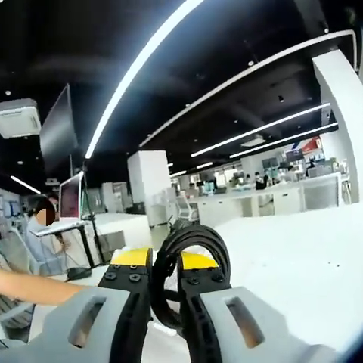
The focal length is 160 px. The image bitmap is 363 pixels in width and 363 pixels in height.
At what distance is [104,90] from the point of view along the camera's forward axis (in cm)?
215.1

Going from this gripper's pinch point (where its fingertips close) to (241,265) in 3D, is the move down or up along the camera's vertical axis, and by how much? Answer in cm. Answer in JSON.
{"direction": "down", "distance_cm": 20.0}

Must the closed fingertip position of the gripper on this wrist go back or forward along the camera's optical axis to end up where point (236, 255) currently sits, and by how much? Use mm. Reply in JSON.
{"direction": "forward", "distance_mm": 369}

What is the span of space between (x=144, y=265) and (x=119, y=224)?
2041 millimetres

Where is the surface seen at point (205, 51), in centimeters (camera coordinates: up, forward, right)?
(185.5, 172.6, 40.1)

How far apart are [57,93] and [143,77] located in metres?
1.495

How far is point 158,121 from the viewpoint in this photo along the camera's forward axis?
3.631 m

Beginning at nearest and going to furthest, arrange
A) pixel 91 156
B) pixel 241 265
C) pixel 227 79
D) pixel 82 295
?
pixel 82 295 < pixel 241 265 < pixel 227 79 < pixel 91 156

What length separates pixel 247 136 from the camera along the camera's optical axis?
4.917 m

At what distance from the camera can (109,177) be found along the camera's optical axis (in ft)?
17.070

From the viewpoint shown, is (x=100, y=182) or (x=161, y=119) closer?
(x=161, y=119)

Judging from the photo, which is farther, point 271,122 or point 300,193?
point 271,122

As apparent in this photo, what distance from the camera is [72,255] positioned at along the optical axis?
0.940m

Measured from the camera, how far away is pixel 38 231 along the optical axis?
485 mm

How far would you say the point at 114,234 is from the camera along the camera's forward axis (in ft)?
6.262

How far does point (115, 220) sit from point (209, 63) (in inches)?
108.70

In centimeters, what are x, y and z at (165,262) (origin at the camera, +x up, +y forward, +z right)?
(-5.7, 10.3, -1.0)

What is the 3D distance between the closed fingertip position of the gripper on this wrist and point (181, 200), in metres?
3.593

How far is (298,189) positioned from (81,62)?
340.7 centimetres

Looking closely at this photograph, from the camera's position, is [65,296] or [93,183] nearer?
[65,296]

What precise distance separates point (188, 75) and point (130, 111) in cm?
146.5

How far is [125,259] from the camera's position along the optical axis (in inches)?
3.40

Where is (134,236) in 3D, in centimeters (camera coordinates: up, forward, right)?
(-73.6, 198.3, -61.9)

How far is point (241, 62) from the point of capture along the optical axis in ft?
6.272

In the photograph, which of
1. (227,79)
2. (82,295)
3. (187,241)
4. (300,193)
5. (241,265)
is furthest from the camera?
(227,79)

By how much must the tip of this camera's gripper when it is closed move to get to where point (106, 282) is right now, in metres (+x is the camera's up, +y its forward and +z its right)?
(0.004, -0.067, -0.034)

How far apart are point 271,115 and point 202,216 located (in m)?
3.308
